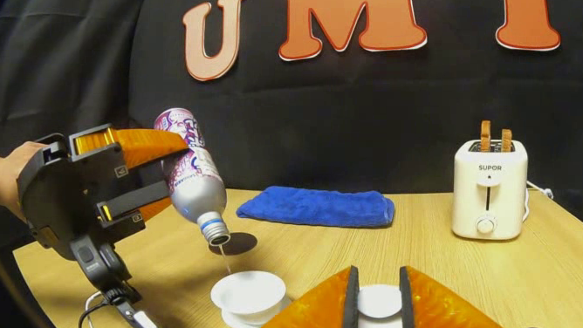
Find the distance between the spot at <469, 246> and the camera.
In this image, the depth of the spot at <469, 246> is roughly 13.8 inches.
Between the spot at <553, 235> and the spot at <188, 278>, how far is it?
The 3D distance between the spot at <188, 278> and the spot at <553, 235> comes to 23.1 inches.
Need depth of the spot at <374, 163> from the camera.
The range from the camera to the spot at <374, 163> is 25.4 inches.
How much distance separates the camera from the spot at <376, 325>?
Seen from the camera, the spot at <376, 325> lies at a depth of 4.2 inches.
